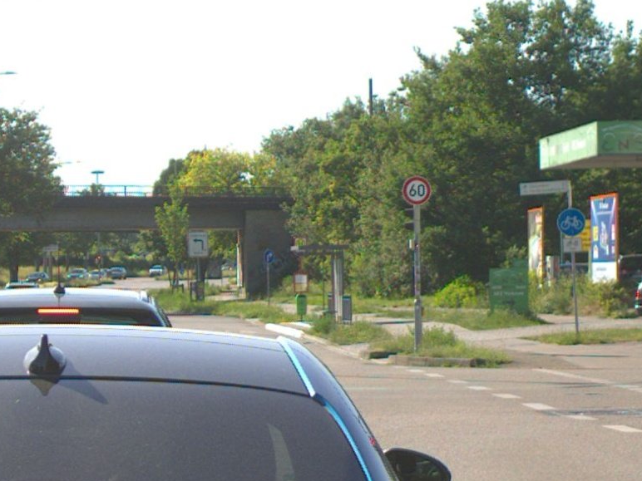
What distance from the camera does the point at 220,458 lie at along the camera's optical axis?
16.5ft

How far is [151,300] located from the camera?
51.8ft

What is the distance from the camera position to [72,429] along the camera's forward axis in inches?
198

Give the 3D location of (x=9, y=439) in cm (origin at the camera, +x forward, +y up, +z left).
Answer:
(503, -35, 55)

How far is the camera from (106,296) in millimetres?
15844

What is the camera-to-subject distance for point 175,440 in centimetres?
521

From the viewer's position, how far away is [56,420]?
4.84 metres

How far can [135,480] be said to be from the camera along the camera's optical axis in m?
5.05

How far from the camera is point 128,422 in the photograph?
534cm

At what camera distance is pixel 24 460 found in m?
4.68
